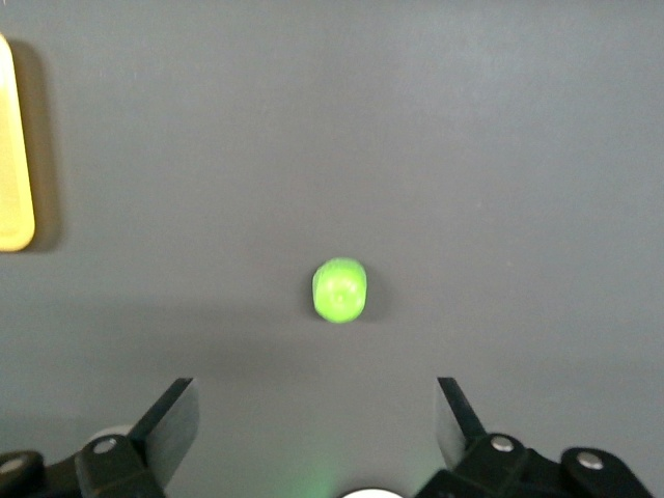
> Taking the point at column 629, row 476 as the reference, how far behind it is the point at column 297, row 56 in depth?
0.391 m.
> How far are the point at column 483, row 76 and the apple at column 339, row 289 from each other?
0.310 m.
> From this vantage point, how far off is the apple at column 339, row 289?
0.475 m.
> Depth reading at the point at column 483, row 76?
0.480 m.
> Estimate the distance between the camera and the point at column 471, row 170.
0.501 m.
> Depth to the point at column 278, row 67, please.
0.484 m.
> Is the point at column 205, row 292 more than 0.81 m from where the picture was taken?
No.
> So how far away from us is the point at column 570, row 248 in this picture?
0.517 m.
